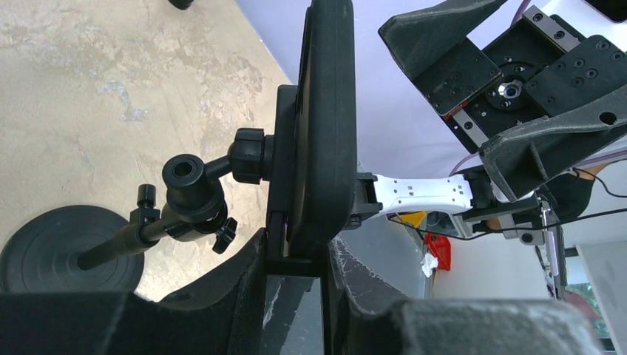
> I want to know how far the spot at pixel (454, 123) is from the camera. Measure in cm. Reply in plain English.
Judging by eye, the spot at pixel (454, 123) is 24.2 centimetres from the camera.
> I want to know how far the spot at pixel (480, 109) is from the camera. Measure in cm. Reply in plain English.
Judging by eye, the spot at pixel (480, 109) is 23.6 centimetres from the camera.
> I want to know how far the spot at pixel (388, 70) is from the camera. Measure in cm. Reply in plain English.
Judging by eye, the spot at pixel (388, 70) is 66.5 centimetres from the camera.
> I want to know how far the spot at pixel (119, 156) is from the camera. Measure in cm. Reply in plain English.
Judging by eye, the spot at pixel (119, 156) is 36.1 centimetres from the camera.
